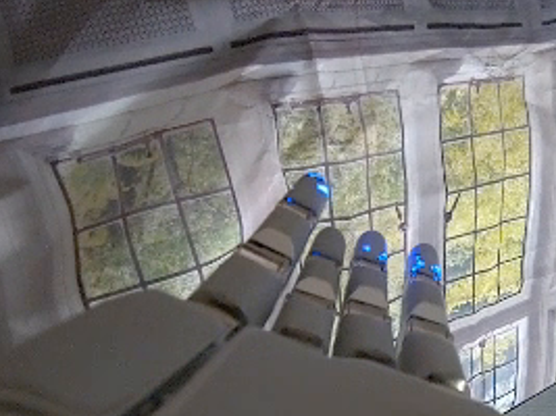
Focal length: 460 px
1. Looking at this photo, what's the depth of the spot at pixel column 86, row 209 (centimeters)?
Close to 57 centimeters.
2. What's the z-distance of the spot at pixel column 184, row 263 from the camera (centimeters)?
Approximately 55 centimeters.
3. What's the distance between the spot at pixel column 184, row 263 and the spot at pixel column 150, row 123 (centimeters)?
Straight line: 14 centimeters.
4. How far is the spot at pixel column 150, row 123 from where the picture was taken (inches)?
The camera is 22 inches from the spot at pixel column 150, row 123.
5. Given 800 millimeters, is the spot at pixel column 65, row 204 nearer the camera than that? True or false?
True
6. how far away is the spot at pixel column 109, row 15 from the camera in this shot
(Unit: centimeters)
55 centimeters.
